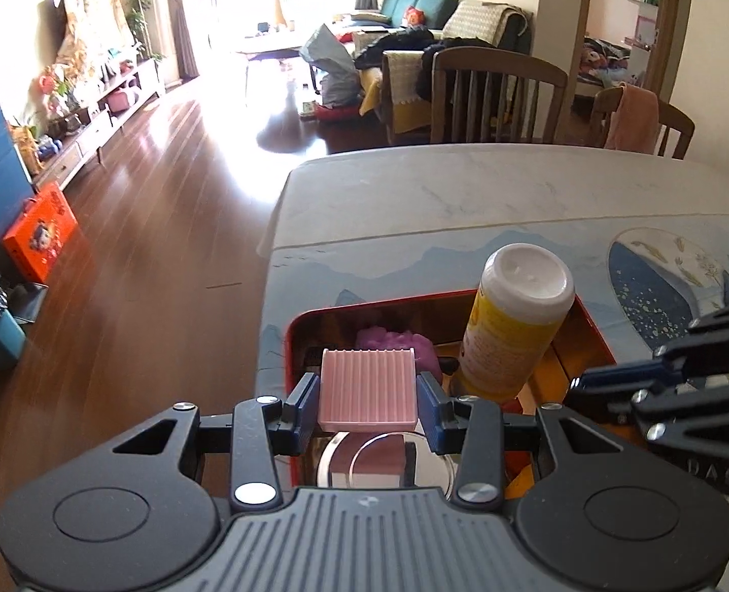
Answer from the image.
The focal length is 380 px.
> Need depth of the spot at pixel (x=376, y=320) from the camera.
8.9 in
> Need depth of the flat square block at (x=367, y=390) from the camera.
6.0 in
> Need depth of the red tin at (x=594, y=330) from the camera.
7.9 in
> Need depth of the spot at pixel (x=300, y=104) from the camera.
96.1 in
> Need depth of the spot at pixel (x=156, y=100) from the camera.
125.3 in
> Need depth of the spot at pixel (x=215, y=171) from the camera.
78.2 in
